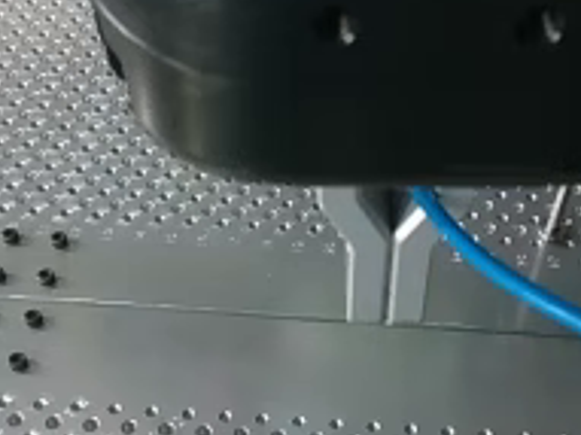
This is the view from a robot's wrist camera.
[INFO] the surface at column 65, row 281 z-depth: 55.6cm
[INFO] the surface at column 214, row 433 z-depth: 48.6cm
[INFO] the surface at column 132, row 174 z-depth: 61.8cm
